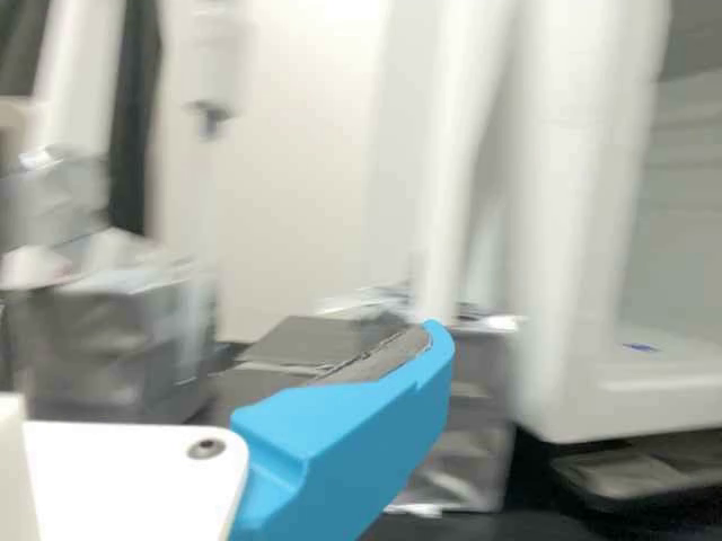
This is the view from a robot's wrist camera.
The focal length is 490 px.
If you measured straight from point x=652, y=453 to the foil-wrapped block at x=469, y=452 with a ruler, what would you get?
0.144 m

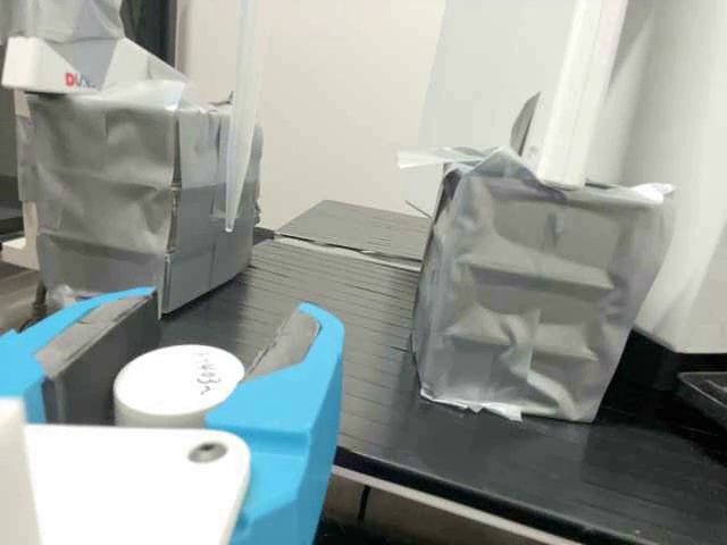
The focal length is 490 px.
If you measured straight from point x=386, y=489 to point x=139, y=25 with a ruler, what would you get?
1.055 m

